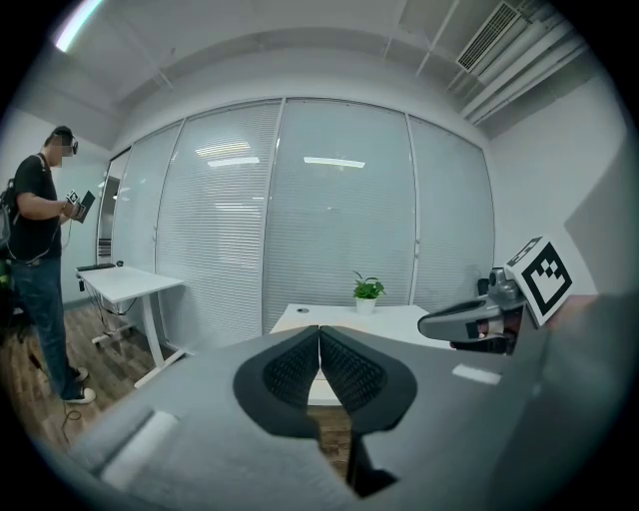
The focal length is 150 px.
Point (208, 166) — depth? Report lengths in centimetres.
I'd say 95 centimetres.

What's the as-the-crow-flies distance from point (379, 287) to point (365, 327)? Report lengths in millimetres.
Approximately 239 millimetres.

